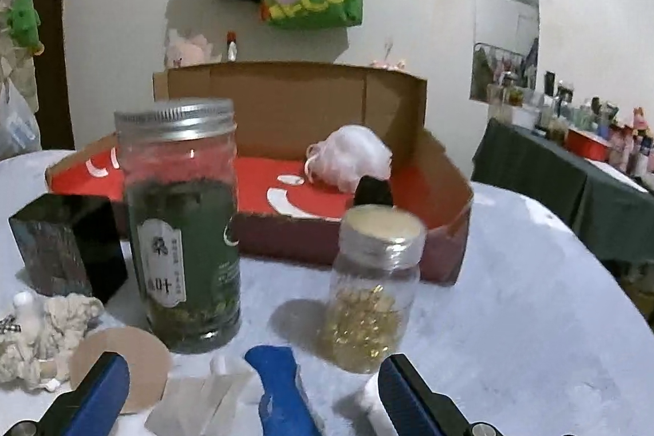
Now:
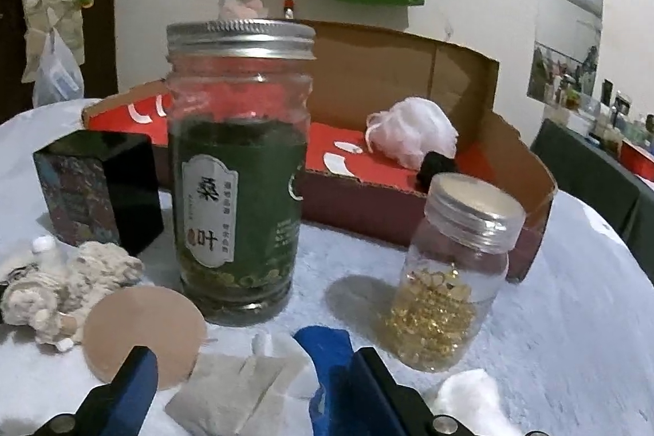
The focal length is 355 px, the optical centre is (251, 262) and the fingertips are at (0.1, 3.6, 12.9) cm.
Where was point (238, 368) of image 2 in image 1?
[199, 386]
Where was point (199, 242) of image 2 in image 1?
[157, 287]
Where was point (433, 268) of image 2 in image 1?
[359, 286]
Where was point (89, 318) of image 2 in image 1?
[72, 359]
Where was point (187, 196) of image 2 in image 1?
[143, 252]
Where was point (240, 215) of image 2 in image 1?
[187, 264]
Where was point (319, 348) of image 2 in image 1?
[265, 363]
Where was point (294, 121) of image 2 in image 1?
[223, 184]
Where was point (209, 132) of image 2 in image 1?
[155, 200]
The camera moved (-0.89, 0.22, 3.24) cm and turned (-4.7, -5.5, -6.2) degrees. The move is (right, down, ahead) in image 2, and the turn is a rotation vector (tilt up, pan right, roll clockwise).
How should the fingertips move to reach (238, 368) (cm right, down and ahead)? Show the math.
Same point in image 1: (199, 386)
Lens distortion: too large to triangulate
Depth by eye ≈ 12.8 cm
Right of the camera = (x - centre x) · depth / focal length = (238 - 251) · 12.8 / 355 = -0.5 cm
Down from the camera = (y - centre y) · depth / focal length = (368 - 262) · 12.8 / 355 = 3.8 cm
Offset = (right, down, depth) - fingertips = (-0.5, 3.8, 12.8) - (0.1, 3.6, 12.9) = (-0.6, 0.2, -0.1) cm
Between the fingers? yes
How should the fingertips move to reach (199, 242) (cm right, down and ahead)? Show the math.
Same point in image 1: (157, 287)
Lens distortion: small
Without the rotation = (157, 287) rotated by (4.7, 5.5, 6.2) degrees = (192, 249)
Parallax in x = 192 - 199 = -7 px, too small to triangulate
Depth by eye ≈ 13.7 cm
Right of the camera = (x - centre x) · depth / focal length = (199 - 251) · 13.7 / 355 = -2.0 cm
Down from the camera = (y - centre y) · depth / focal length = (242 - 262) · 13.7 / 355 = -0.8 cm
Offset = (right, down, depth) - fingertips = (-2.0, -0.8, 13.7) - (0.1, 3.6, 12.9) = (-2.1, -4.4, 0.8) cm
Between the fingers? no
